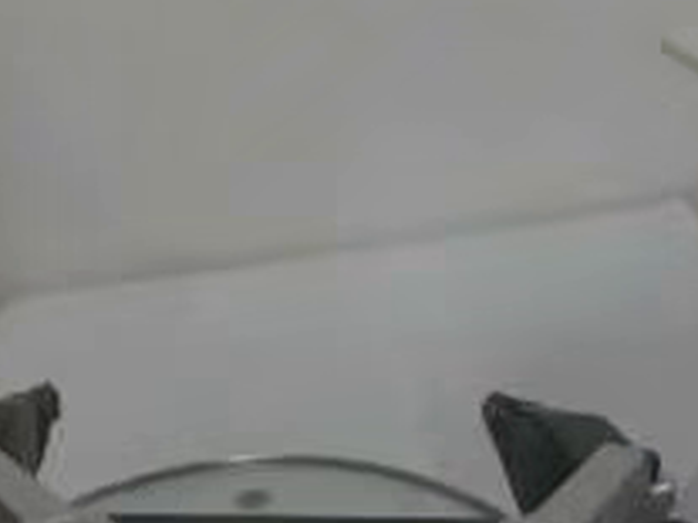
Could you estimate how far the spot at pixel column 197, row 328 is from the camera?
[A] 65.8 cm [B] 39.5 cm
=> [A] 65.8 cm
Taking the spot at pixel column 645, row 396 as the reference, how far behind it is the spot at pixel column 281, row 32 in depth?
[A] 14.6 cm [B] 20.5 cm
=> [A] 14.6 cm
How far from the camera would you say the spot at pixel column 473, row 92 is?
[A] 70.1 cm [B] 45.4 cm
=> [A] 70.1 cm
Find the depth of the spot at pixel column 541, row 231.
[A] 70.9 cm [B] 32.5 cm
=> [A] 70.9 cm
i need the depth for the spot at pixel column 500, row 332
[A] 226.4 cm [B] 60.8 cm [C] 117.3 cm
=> [B] 60.8 cm
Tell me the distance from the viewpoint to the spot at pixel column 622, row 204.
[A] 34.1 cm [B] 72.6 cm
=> [B] 72.6 cm
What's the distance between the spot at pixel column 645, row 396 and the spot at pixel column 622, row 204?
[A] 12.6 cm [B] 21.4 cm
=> [B] 21.4 cm
